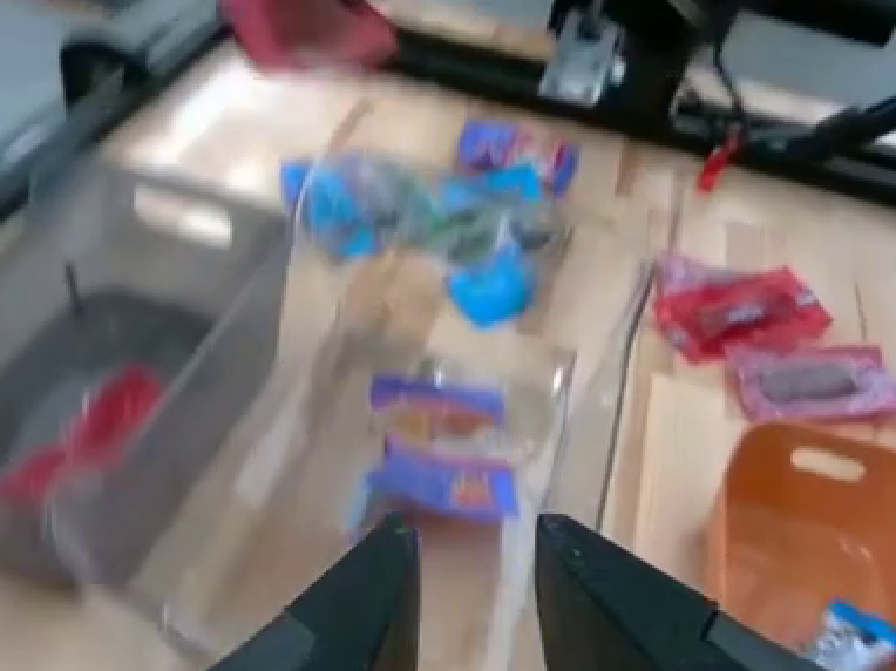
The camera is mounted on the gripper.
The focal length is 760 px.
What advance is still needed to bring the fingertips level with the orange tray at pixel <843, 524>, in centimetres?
23.6 centimetres.
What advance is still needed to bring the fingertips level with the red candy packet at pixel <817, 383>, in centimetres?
33.5 centimetres.
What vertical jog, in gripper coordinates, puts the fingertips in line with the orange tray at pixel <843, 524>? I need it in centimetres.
Down 12.3 centimetres.
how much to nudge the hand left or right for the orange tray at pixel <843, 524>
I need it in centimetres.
Right 20.3 centimetres.
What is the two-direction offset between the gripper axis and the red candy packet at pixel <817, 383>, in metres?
Right 0.232 metres, then down 0.082 metres.
